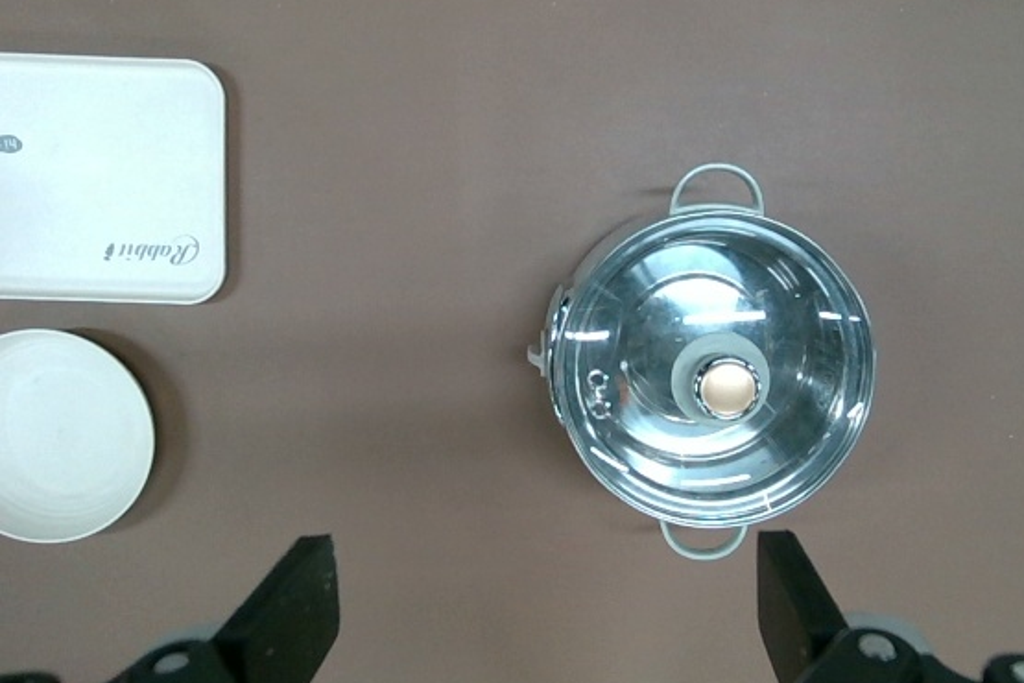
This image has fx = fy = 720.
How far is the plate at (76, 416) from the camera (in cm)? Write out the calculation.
Actual size ≈ 18.8 cm
Opposite edges: (77, 336), (77, 538)
Size in the image = 538 - 336 = 202 px
Distance = focal length · actual size / size in the image = 720 · 18.8 / 202 = 67.0 cm
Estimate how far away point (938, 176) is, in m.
0.66
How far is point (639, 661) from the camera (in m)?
0.69
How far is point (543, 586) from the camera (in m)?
0.69
